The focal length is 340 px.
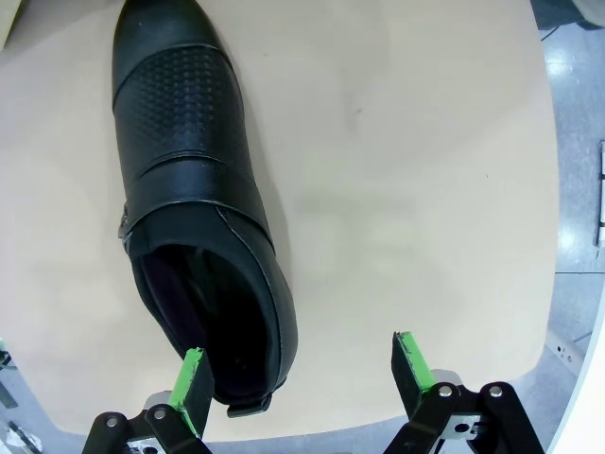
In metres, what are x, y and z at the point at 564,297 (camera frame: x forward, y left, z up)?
(1.249, -1.231, -0.283)

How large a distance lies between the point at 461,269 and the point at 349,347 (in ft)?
0.365

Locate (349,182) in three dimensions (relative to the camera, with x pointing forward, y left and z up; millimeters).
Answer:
(231, -33, 37)

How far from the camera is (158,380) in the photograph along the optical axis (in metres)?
0.284

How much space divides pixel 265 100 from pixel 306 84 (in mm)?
30

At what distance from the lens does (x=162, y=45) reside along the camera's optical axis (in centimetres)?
16.1

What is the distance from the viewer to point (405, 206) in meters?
0.236

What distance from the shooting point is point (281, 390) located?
0.935 ft

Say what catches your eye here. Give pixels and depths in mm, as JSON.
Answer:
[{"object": "black shoe", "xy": [189, 169], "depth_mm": 145}]

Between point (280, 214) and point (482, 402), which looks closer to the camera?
point (482, 402)

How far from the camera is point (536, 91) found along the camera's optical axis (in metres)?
0.208

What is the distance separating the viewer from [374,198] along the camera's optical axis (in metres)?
0.235

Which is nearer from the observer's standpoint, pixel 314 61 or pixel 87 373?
pixel 314 61

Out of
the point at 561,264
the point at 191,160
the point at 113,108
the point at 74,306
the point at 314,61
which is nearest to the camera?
the point at 191,160

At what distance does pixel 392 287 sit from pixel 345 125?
12.5cm

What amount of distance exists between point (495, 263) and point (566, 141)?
1273mm

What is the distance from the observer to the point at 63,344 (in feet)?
0.906

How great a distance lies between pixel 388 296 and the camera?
257mm
